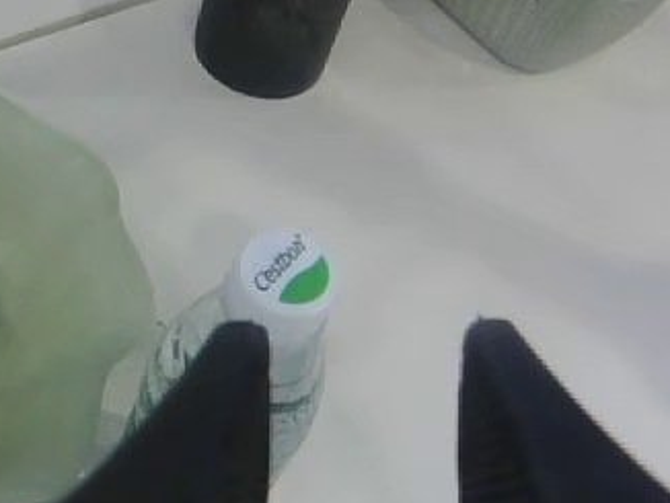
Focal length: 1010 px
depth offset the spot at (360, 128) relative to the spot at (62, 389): 16.5 centimeters
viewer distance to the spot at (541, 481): 8.5 centimeters
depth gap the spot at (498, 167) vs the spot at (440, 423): 10.9 centimeters
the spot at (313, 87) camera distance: 59.4 centimeters
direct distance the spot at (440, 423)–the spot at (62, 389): 17.7 centimeters
